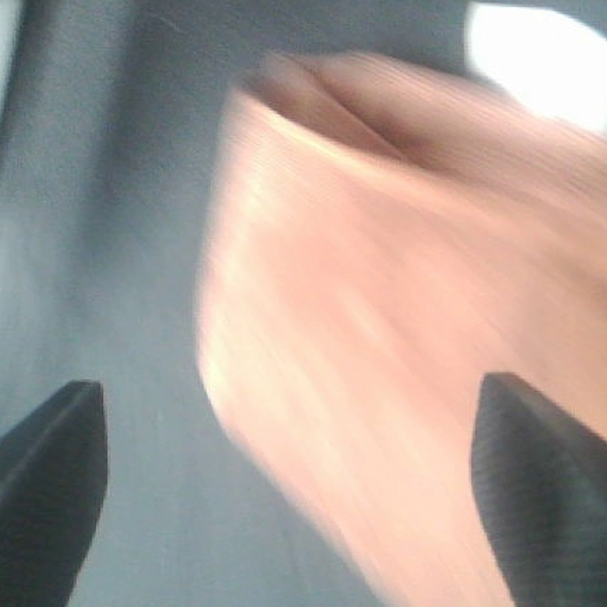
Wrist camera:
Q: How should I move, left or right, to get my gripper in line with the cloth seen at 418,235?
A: right
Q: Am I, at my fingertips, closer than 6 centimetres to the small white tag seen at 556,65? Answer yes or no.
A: no
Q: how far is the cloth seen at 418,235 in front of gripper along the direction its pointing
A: 11 centimetres
